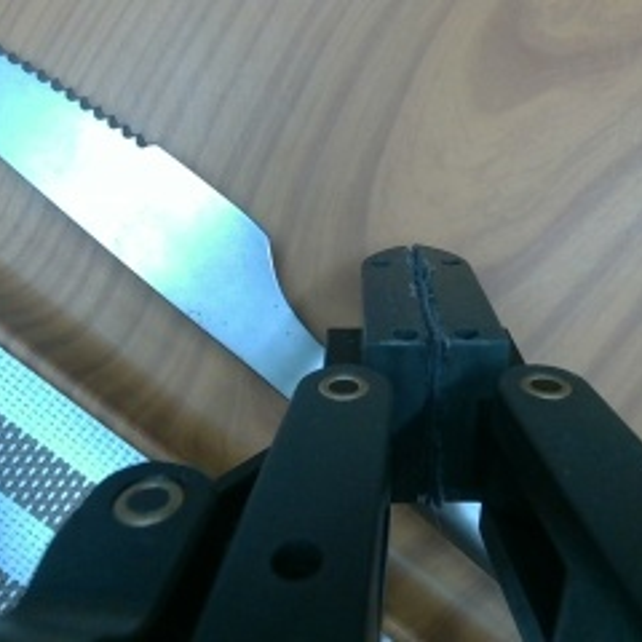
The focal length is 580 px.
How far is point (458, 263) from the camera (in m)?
0.10
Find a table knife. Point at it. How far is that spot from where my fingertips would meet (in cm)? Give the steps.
Where the fingertips would meet: at (421, 354), depth ≈ 11.2 cm
Table knife: at (164, 228), depth ≈ 10.5 cm
Ahead = object depth − fingertip depth = 10.5 − 11.2 = -0.7 cm
Right of the fingertips ≈ -4.7 cm
Down from the fingertips ≈ -2.3 cm
Straight-line distance = √(ahead² + right² + down²) = √((-0.7)² + (-4.7)² + (-2.3)²) = 5.3 cm
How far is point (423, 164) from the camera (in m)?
0.11
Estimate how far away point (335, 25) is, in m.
0.11
